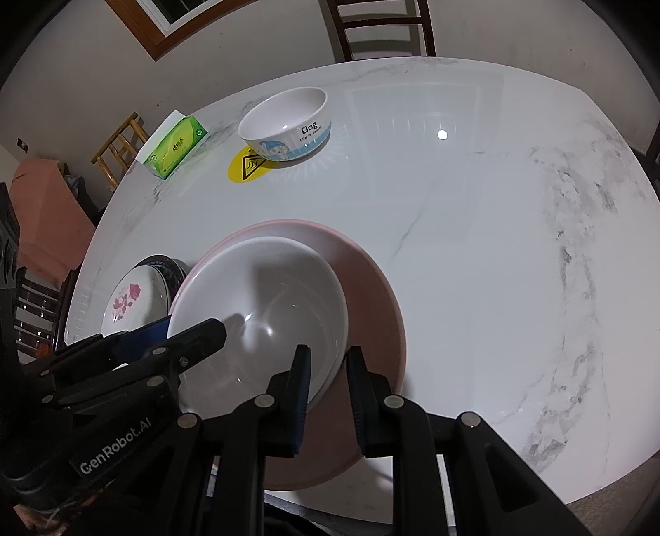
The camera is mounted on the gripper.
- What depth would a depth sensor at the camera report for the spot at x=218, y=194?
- 31.1 cm
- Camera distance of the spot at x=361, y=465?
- 15.3 cm
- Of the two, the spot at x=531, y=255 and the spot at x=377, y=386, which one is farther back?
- the spot at x=531, y=255
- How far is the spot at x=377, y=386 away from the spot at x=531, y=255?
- 18.7 cm
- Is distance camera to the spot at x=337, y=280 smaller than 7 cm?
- no
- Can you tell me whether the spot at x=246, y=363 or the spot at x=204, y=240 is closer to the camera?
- the spot at x=246, y=363
